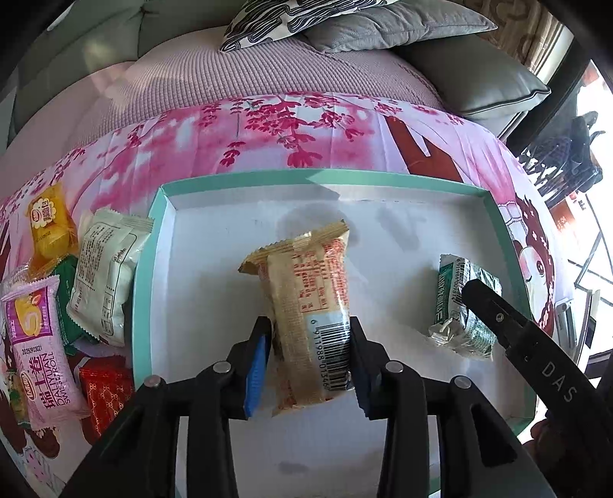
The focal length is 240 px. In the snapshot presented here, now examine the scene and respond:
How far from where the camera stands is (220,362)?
7.9cm

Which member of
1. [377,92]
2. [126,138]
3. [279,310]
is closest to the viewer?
[279,310]

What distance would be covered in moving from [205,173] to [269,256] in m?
0.12

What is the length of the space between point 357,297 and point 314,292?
56mm

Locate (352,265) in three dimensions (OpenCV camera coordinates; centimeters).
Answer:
(3.2, 0.1, 16.0)

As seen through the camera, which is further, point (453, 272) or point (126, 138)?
point (126, 138)

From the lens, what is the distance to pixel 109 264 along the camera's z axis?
103 millimetres

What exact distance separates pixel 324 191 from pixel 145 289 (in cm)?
14.1

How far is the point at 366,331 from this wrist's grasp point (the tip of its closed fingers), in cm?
4.3

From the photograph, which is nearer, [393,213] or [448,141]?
[393,213]

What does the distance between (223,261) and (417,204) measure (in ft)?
0.54

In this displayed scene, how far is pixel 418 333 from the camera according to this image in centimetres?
14.7

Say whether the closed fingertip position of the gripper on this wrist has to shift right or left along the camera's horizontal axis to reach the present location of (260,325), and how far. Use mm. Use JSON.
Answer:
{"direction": "left", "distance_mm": 21}

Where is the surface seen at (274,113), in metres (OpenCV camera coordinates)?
(-0.033, -0.159, 0.210)

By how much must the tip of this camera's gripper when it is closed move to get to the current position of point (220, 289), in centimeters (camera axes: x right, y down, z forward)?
(-5.5, -1.8, 1.5)

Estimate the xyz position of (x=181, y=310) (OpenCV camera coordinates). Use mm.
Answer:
(-82, 31, 137)

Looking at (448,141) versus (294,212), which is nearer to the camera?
(294,212)

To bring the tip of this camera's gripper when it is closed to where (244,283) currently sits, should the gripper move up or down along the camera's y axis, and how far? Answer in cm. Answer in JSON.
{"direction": "up", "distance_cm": 2.2}

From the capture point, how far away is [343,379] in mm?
97

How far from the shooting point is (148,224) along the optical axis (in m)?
0.12

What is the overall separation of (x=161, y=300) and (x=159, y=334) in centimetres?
2.3

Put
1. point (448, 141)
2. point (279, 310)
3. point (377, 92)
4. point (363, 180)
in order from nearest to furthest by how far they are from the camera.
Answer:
point (279, 310), point (363, 180), point (448, 141), point (377, 92)

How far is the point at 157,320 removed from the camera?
0.417ft

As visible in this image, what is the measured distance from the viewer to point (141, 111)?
222 mm

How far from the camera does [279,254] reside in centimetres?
11.4

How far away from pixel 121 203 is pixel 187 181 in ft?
0.29

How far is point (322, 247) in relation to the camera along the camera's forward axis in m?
0.12
